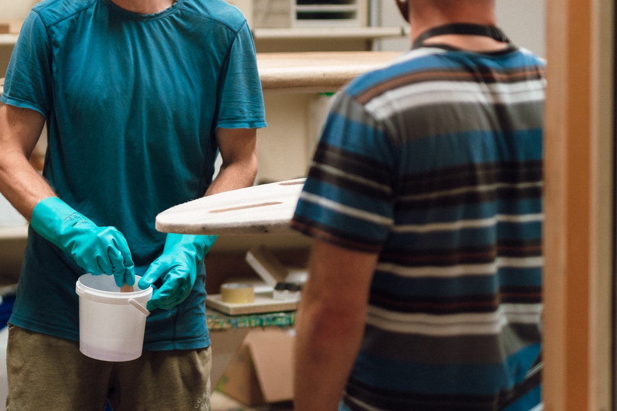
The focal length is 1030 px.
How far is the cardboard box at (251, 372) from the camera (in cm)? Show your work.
Edge pixels: (217, 387), (293, 387)
Actual span ≈ 29.0 cm
Apparent span = 293 - 217 = 76 px
Depth = focal length * actual span / apparent span = 1030 * 29.0 / 76 = 393.0 cm
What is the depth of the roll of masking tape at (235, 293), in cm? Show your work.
Edge pixels: (220, 293), (255, 293)
Actual span ≈ 12.2 cm
Apparent span = 255 - 220 = 35 px
Depth = focal length * actual span / apparent span = 1030 * 12.2 / 35 = 359.0 cm
